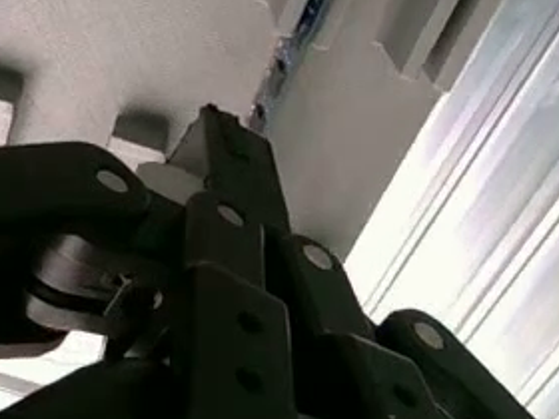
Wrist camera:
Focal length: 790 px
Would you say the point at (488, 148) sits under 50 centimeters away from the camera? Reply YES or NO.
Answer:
YES
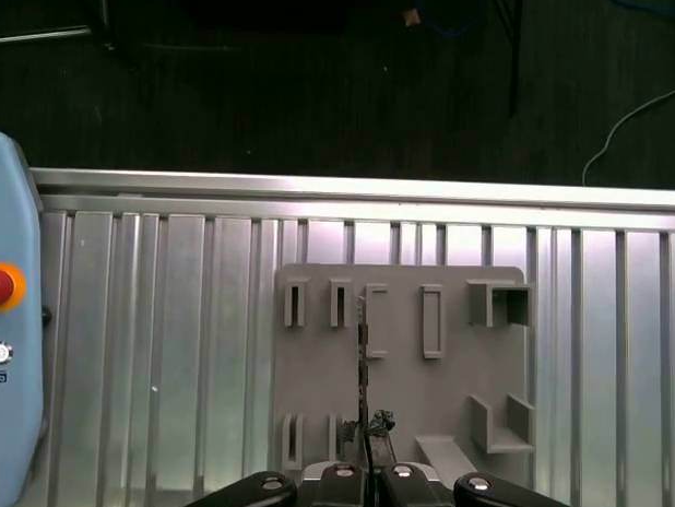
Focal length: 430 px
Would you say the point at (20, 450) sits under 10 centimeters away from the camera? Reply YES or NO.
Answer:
NO
